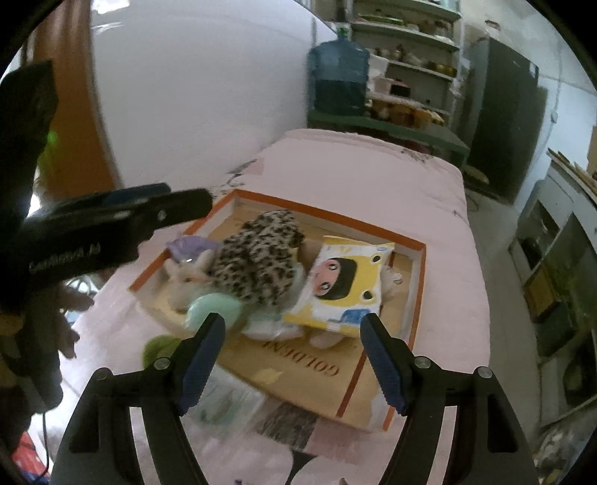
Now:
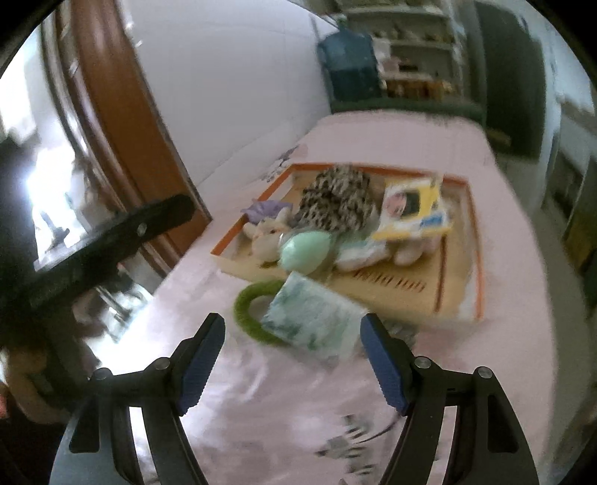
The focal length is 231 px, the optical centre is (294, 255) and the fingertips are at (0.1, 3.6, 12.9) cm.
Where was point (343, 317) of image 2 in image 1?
[236, 399]
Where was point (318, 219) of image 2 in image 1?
[230, 284]
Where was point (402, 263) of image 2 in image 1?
[316, 346]
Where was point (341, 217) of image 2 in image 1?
[257, 284]
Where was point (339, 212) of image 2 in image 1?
[255, 278]
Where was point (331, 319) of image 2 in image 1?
[223, 400]
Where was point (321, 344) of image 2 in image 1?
[212, 420]
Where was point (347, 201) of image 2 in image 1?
[263, 271]
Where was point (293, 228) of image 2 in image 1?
[211, 278]
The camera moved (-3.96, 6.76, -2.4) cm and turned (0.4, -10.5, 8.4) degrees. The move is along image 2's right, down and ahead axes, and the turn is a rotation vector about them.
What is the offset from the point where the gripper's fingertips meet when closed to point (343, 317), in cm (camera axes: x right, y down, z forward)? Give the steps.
Same point in image 1: (236, 399)
Lens distortion: too large to triangulate
Estimated depth: about 17.7 cm
Right of the camera: about 3.9 cm
Down from the camera: about 4.9 cm
Offset = (right, down, depth) - fingertips = (3.9, 4.9, 17.7) - (0.1, 3.6, 12.9) = (3.8, 1.3, 4.8) cm
Between the fingers? no
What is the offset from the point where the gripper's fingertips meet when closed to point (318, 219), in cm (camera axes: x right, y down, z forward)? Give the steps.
Same point in image 1: (230, 284)
Lens distortion: small
With the camera's turn undone = (230, 284) rotated by (-0.4, 10.5, -8.4) degrees = (278, 290)
Shift in y = 290 - 219 = 71 px
Pixels from centre = 290 - 255 = 35 px
Depth = (focal length * move down - pixels from centre * move ahead) / shift = (231 * 6.76 - 35 * (-2.4)) / 71 = (1561.56 - (-84)) / 71 = 1645.56 / 71 = 23.2 cm
Right of the camera = (x - centre x) * depth / focal length = (318 - 294) * 23.2 / 231 = 2.4 cm
Down from the camera = (y - centre y) * depth / focal length = (219 - 255) * 23.2 / 231 = -3.6 cm
Offset = (right, down, depth) - fingertips = (2.4, -3.6, 23.2) - (0.1, 3.6, 12.9) = (2.3, -7.2, 10.3) cm
Between the fingers? no
